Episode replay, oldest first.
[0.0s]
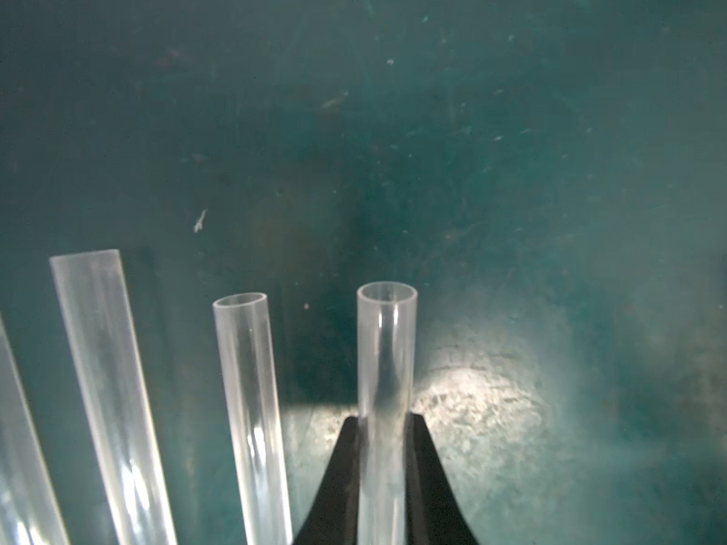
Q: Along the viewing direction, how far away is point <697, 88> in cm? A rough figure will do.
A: 9
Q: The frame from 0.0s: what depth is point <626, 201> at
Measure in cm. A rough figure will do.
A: 9
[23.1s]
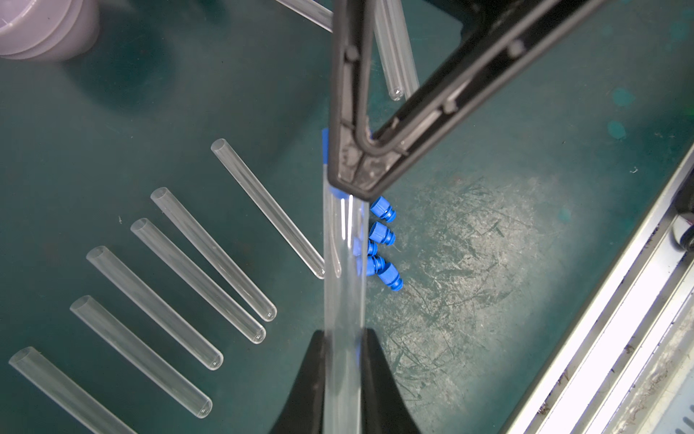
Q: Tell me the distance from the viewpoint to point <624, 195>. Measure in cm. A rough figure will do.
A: 21
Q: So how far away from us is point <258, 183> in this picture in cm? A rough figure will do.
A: 22
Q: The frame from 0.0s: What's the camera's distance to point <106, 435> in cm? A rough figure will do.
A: 11
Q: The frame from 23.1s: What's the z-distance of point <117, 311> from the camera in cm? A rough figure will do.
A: 22
